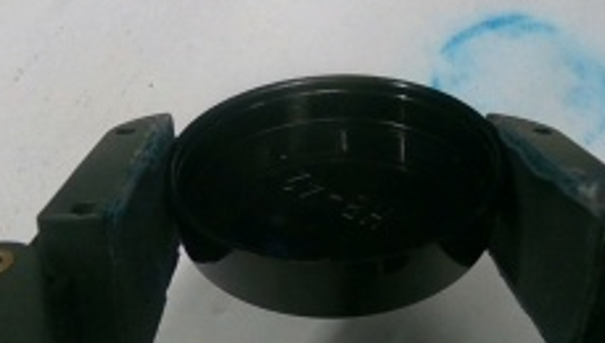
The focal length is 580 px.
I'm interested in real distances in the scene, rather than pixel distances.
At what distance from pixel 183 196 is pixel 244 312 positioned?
0.208ft

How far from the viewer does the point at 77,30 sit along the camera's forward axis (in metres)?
0.210

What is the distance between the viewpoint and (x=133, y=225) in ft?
0.241

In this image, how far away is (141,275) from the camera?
0.247 ft

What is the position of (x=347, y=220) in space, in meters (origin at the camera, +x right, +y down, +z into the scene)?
(0.007, 0.008, 0.089)

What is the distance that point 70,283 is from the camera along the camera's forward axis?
67mm

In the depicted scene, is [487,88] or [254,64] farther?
[254,64]

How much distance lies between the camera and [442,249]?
71mm

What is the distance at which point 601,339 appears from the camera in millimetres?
67

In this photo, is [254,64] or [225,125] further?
[254,64]

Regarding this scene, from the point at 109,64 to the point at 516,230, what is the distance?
15.6 centimetres

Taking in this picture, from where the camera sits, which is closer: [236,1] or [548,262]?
[548,262]

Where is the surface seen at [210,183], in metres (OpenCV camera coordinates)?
(-0.015, 0.002, 0.093)

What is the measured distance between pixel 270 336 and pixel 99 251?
3.08 inches

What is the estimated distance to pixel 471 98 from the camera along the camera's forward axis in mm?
155

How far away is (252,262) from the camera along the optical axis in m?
0.071

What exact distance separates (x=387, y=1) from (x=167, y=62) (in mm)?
73

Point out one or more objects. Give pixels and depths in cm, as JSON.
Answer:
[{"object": "round black cap", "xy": [334, 188], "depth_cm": 9.5}]
